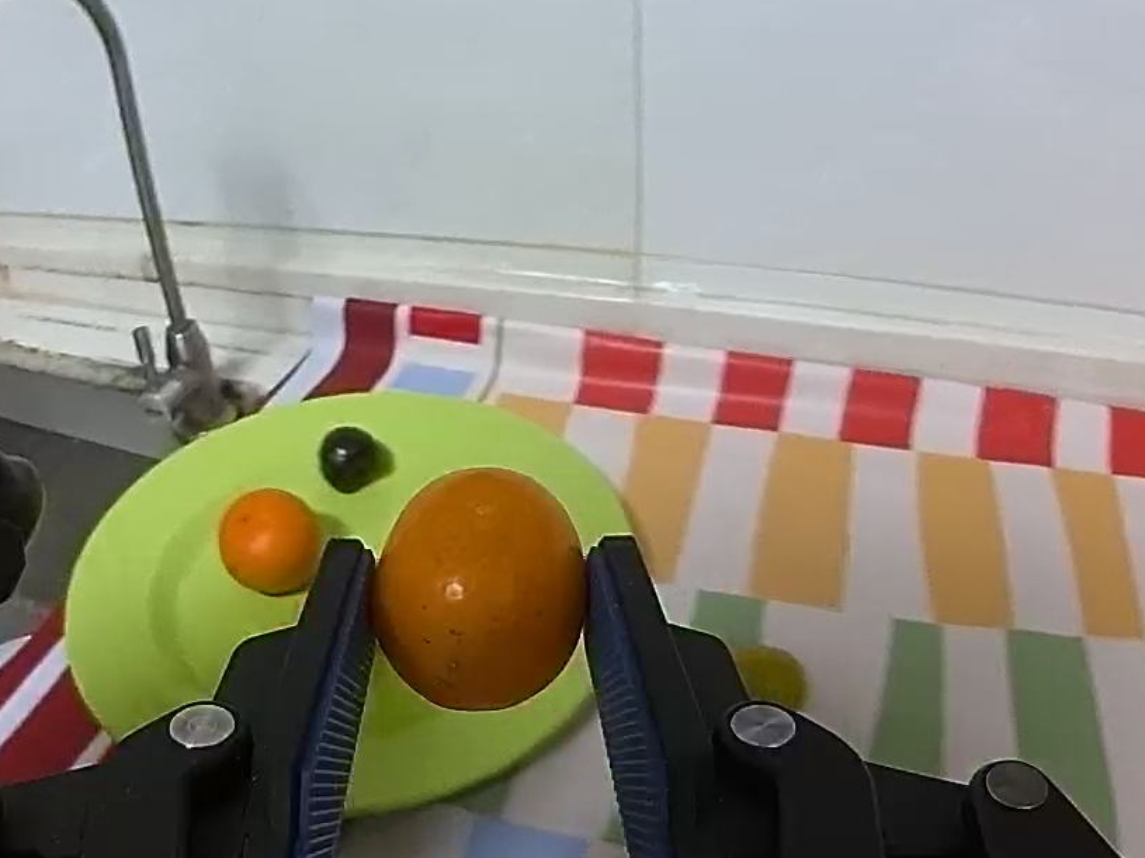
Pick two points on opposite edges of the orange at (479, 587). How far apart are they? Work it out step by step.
True size: about 3.4 cm
Edge pixels: (479, 468), (479, 711)
Size in pixels = 711 - 468 = 243 px
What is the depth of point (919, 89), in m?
0.341
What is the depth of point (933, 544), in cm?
32.0
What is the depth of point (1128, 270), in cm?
34.0
